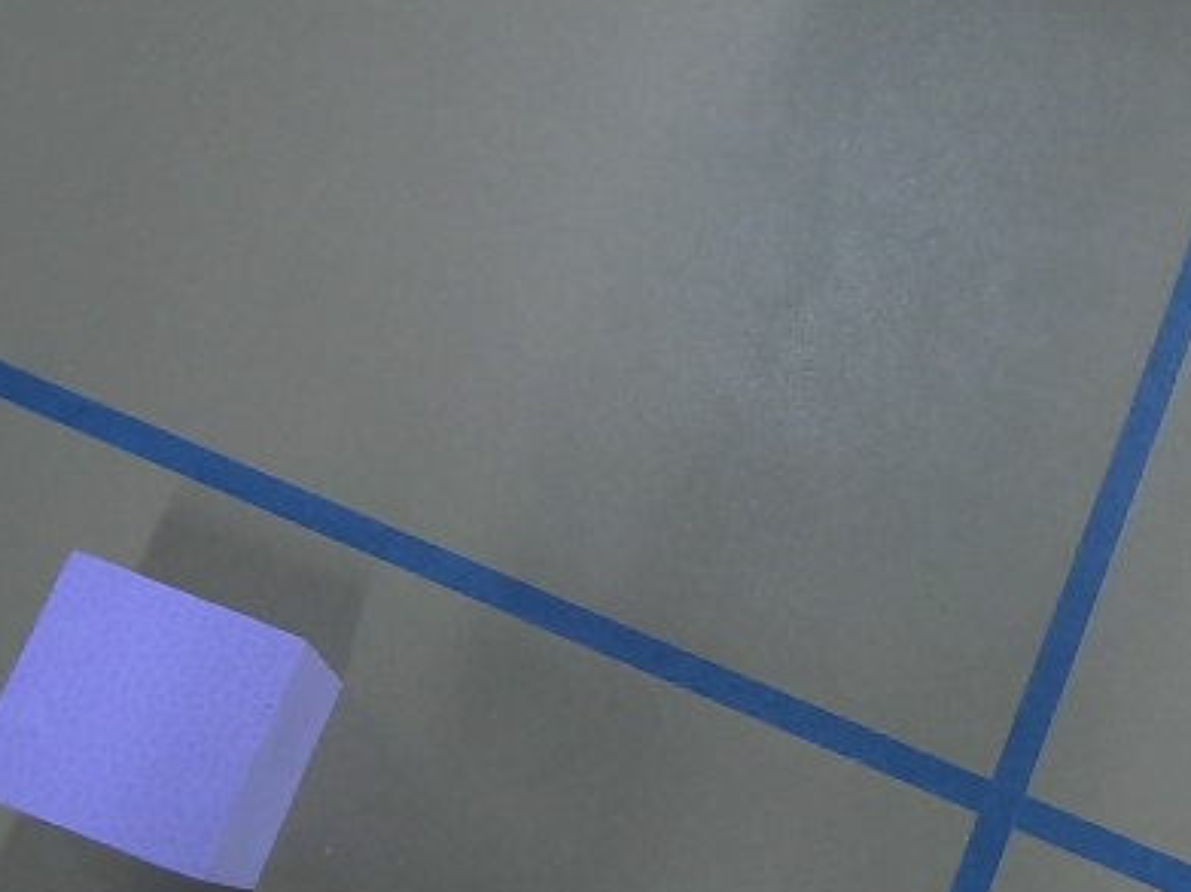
Determine whether the purple block is wider than 40 mm. True or false? -> True
